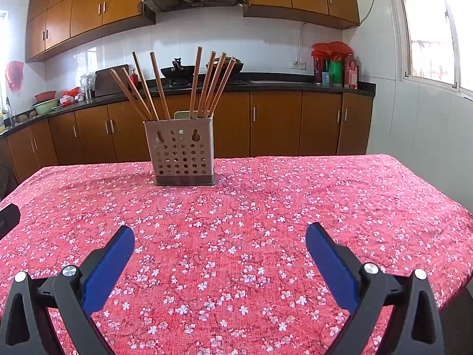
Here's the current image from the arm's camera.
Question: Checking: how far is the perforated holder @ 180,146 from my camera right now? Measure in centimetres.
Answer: 39 cm.

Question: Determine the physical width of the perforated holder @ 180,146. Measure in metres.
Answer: 0.13 m.

